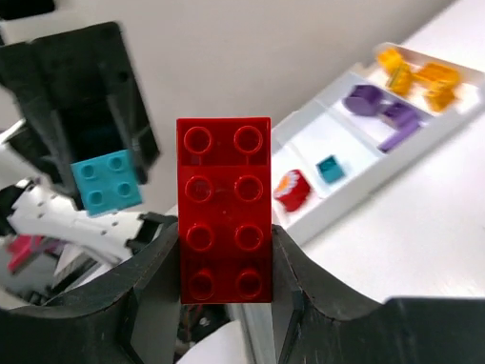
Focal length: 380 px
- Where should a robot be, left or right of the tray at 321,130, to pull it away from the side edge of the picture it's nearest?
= left
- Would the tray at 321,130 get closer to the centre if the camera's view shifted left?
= no
